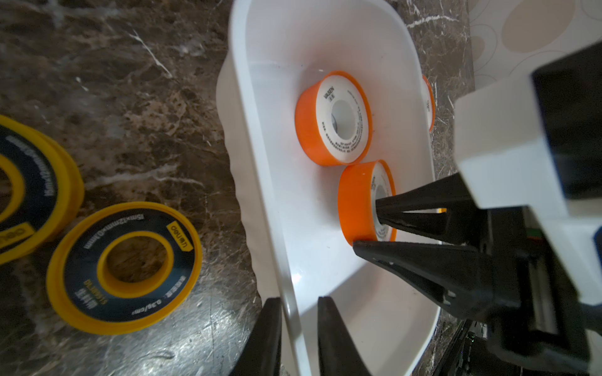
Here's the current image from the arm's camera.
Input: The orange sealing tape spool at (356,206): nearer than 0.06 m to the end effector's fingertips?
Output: no
